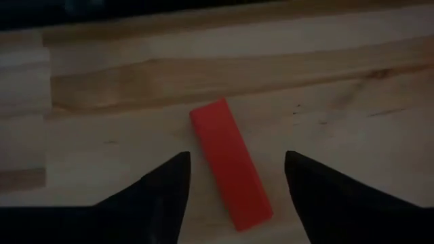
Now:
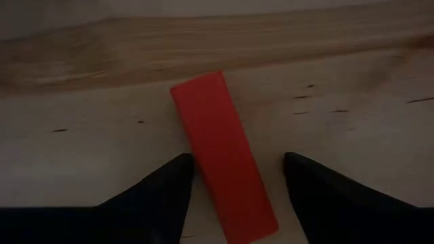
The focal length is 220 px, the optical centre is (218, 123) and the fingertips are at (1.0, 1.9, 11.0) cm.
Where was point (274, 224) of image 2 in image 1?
[269, 211]
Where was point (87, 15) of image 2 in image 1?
[134, 59]
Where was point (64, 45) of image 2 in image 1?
[116, 79]
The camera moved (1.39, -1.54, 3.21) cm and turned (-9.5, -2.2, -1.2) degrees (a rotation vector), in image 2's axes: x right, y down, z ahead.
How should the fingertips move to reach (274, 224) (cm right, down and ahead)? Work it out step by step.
In image 1: (269, 211)
Lens distortion: small
Without the rotation = (269, 211) rotated by (9.5, 2.2, 1.2) degrees = (274, 173)
Disparity in y = 173 - 224 = -51 px
Pixels from centre = 173 - 123 = 50 px
Depth = (focal length * move down - pixels from centre * move ahead) / disparity = (220 * (-1.54) - 50 * 3.21) / (-51) = (-338.8 - 160.5) / (-51) = -499.3 / (-51) = 9.8 cm
Right of the camera = (x - centre x) * depth / focal length = (274 - 218) * 9.8 / 220 = 2.5 cm
Down from the camera = (y - centre y) * depth / focal length = (224 - 123) * 9.8 / 220 = 4.5 cm
Offset = (right, down, depth) - fingertips = (2.5, 4.5, 9.8) - (1.0, 1.9, 11.0) = (1.5, 2.6, -1.2) cm
Between the fingers? no
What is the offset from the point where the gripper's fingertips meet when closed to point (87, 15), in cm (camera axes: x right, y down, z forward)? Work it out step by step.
In image 1: (134, 59)
Lens distortion: small
Without the rotation = (134, 59) rotated by (9.5, 2.2, 1.2) degrees = (140, 16)
Disparity in x = 140 - 87 = 53 px
Pixels from centre = 140 - 218 = -78 px
Depth = (focal length * move right - pixels from centre * move ahead) / disparity = (220 * 1.39 - (-78) * 3.21) / 53 = (305.8 - (-250.38)) / 53 = 556.18 / 53 = 10.5 cm
Right of the camera ≈ -6.4 cm
Down from the camera ≈ -5.2 cm
Offset = (right, down, depth) - fingertips = (-6.4, -5.2, 10.5) - (1.0, 1.9, 11.0) = (-7.4, -7.1, -0.5) cm
Between the fingers? no
